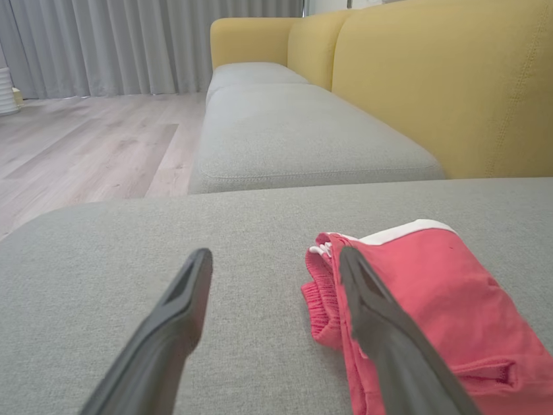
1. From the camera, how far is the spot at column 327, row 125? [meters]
0.837 m
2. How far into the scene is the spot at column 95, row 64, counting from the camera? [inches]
133.2 in
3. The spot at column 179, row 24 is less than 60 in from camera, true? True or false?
false
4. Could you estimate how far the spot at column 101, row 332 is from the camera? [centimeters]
24.8 cm
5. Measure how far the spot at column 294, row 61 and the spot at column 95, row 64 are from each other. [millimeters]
2272 mm
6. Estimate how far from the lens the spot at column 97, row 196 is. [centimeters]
132.3 cm
